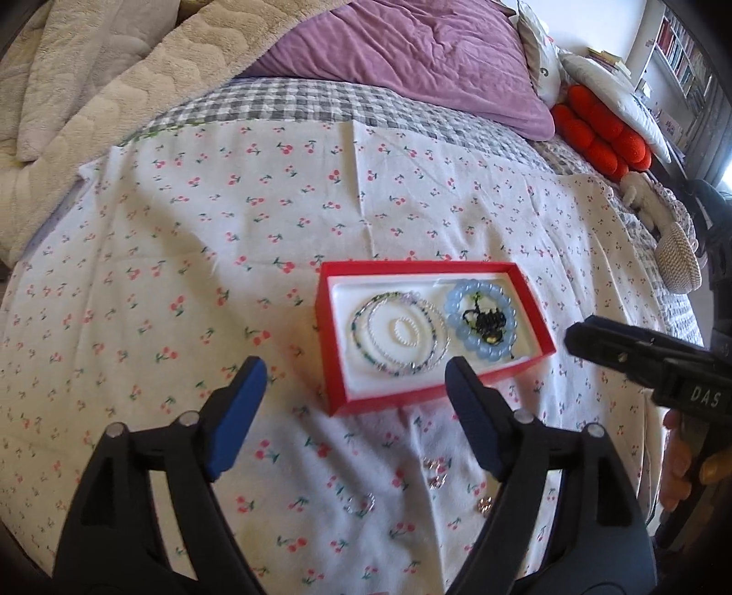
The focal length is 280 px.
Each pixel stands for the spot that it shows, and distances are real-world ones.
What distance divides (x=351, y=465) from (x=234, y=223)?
223 millimetres

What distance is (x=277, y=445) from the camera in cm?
16.0

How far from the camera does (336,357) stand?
154 millimetres

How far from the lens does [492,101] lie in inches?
18.71

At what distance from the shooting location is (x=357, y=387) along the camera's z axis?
0.514 feet

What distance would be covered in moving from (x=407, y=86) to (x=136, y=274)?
557mm

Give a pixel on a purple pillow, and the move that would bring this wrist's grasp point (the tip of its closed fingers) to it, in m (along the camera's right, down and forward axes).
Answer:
(435, 60), offset (0.171, -0.513, 0.298)

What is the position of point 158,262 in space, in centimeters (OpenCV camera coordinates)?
(-17.5, -2.3, 20.7)

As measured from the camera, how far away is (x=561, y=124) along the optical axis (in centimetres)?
59.9

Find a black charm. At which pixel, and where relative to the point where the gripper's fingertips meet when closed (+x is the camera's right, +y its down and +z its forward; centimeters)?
[485,321], offset (9.6, -1.1, 5.8)

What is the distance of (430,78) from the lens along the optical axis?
44.5cm

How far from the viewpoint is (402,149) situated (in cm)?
31.3

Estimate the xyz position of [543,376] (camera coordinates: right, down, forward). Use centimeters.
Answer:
(18.0, 8.4, 21.4)

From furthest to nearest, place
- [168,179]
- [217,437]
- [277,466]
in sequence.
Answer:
[168,179] > [277,466] > [217,437]

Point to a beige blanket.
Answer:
(92, 92)

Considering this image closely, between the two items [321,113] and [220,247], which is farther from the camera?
[321,113]

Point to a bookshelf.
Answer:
(682,60)

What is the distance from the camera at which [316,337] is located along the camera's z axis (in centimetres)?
21.2

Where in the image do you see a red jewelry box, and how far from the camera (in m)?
[334,362], 0.160 m

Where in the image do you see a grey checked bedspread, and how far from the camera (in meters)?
(293, 101), 0.320 meters

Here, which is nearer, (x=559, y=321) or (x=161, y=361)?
(x=161, y=361)

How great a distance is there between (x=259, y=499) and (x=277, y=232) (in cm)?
21.4

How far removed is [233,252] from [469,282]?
197 millimetres
